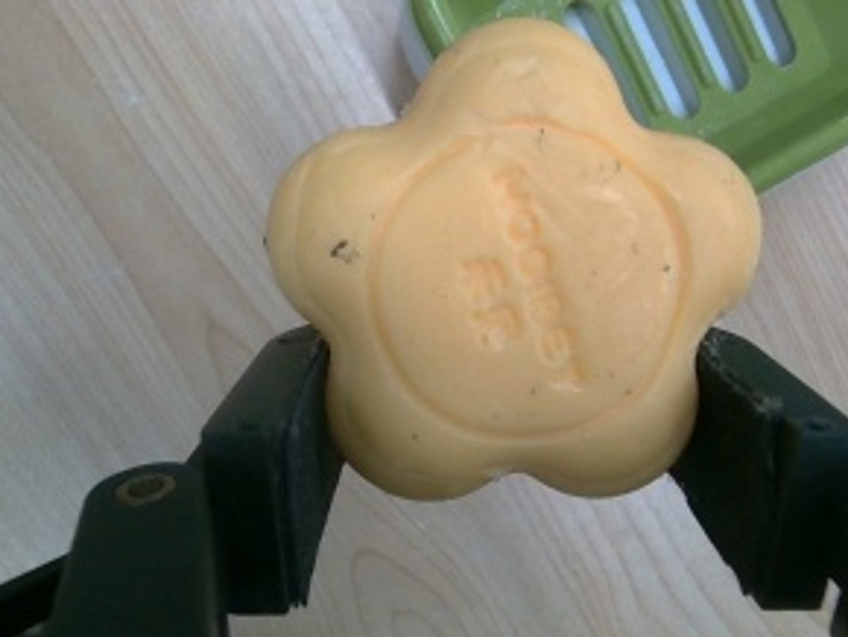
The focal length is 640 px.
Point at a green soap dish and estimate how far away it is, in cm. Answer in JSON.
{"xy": [770, 77], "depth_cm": 17.7}
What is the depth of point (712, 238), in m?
0.06
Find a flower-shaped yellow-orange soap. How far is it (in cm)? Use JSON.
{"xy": [516, 238], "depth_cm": 6.3}
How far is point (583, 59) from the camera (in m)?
0.07
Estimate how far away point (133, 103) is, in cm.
16.5
